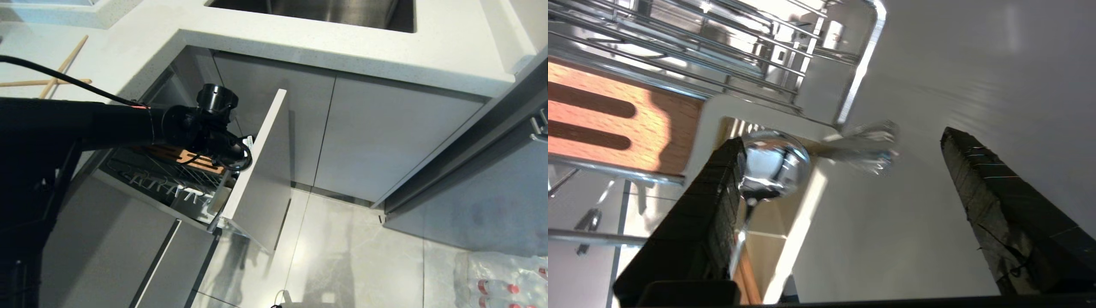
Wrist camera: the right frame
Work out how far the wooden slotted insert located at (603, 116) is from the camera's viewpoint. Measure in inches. 5.2
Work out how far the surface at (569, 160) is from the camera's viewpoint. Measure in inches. 5.3
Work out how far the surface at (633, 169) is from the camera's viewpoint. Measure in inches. 5.7
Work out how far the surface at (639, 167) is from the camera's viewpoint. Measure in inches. 5.7
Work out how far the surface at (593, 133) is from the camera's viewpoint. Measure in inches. 5.3
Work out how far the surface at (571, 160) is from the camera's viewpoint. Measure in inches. 5.3
